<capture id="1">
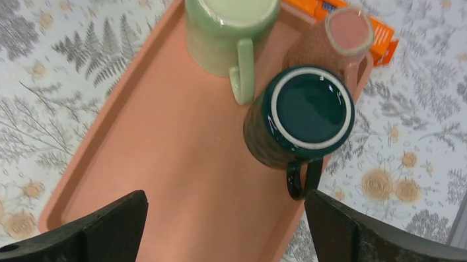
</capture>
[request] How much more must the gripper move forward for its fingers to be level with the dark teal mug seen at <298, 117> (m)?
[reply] roughly 0.098 metres
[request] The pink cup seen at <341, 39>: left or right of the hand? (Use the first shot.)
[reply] right
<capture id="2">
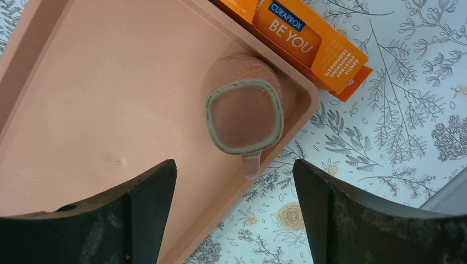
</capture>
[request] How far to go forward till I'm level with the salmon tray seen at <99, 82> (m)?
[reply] roughly 0.093 metres
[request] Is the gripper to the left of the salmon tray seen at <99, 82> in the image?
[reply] no
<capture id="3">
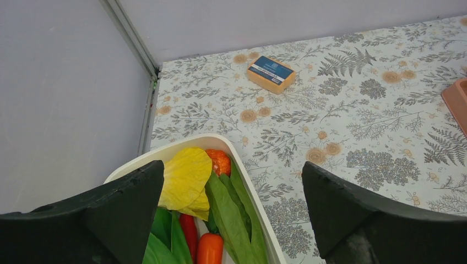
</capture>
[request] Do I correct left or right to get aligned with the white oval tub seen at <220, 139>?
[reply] left
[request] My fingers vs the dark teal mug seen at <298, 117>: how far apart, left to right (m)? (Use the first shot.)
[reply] right 0.060 metres
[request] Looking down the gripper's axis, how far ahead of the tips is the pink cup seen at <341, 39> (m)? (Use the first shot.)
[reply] roughly 0.156 metres
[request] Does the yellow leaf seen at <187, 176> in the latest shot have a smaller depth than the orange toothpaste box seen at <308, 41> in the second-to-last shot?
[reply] no
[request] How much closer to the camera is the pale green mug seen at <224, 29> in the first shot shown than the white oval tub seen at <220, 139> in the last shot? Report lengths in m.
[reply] 0.225 metres
